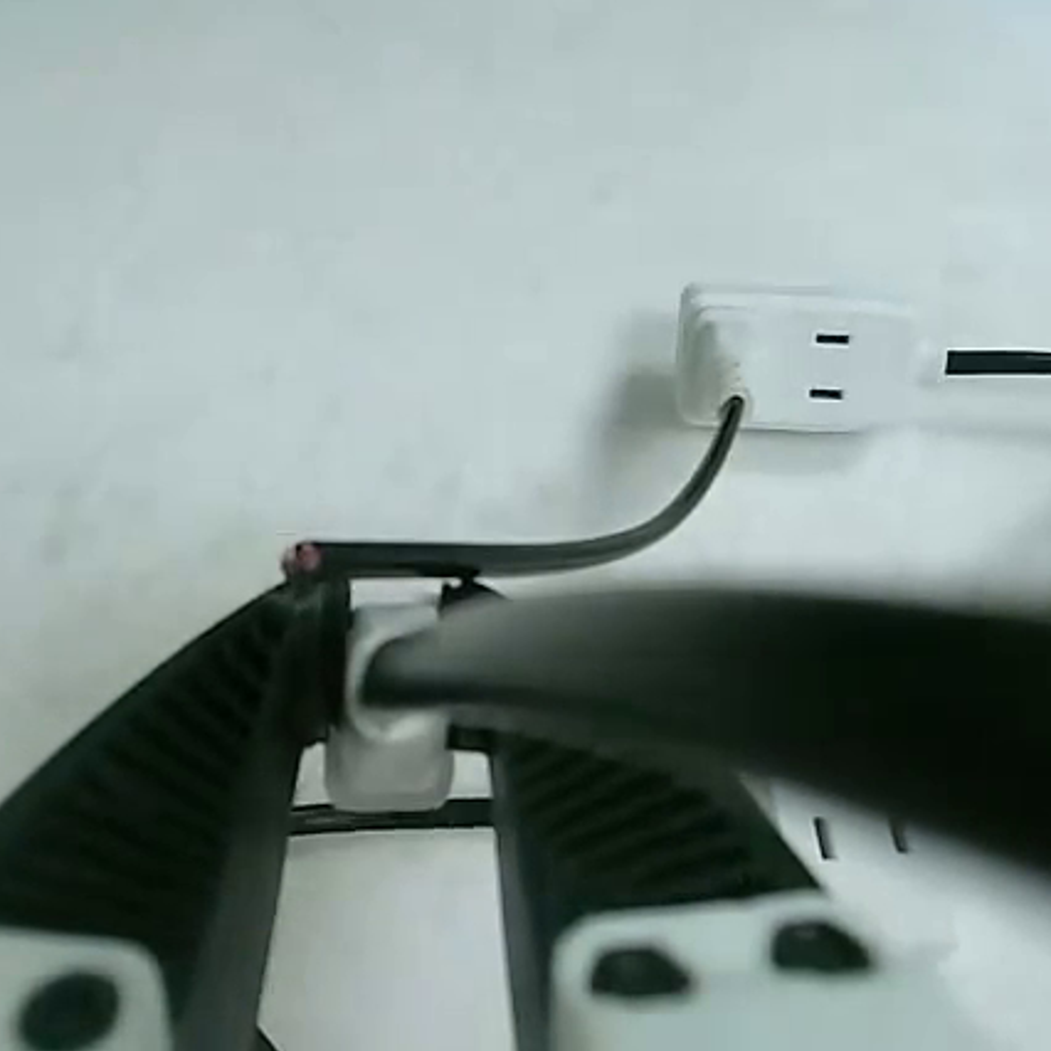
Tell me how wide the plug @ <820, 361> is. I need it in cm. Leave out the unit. 3.2
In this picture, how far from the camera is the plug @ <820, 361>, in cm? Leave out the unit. 25.1
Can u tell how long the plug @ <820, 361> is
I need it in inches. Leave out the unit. 2.1
